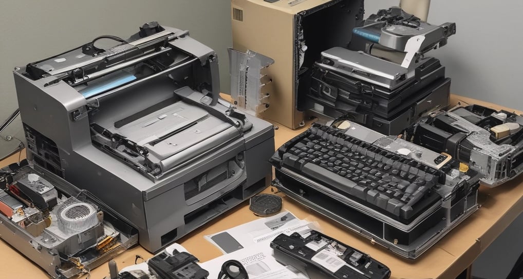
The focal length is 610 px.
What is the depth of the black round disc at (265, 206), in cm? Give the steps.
Endpoints: (248, 205), (282, 205)
Real span ≈ 9.5 cm
Span in pixels = 282 − 248 = 34 px
Depth = focal length × real span ÷ span in pixels = 610 × 9.5 ÷ 34 = 170.4 cm
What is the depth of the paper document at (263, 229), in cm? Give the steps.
Endpoints: (205, 238), (309, 222)
Real span ≈ 28.1 cm
Span in pixels = √((309 − 205)² + (238 − 222)²) = 105 px
Depth = focal length × real span ÷ span in pixels = 610 × 28.1 ÷ 105 = 163.2 cm
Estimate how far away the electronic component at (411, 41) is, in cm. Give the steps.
Endpoints: (353, 32), (455, 26)
Real span ≈ 32.9 cm
Span in pixels = √((455 − 353)² + (32 − 26)²) = 102 px
Depth = focal length × real span ÷ span in pixels = 610 × 32.9 ÷ 102 = 196.8 cm
